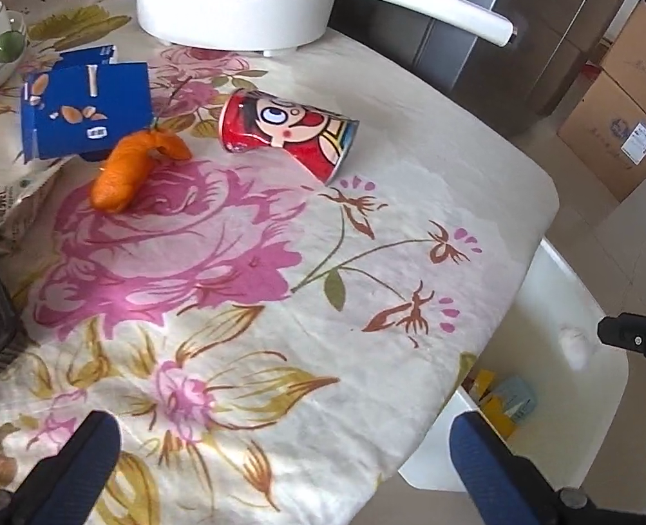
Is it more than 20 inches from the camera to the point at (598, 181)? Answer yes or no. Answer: Yes
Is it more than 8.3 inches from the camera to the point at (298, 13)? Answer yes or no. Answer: Yes
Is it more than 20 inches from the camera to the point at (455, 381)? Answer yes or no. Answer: No
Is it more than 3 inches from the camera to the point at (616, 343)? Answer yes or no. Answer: Yes
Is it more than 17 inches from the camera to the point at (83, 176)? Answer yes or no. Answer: No
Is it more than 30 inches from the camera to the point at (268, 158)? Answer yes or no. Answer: No
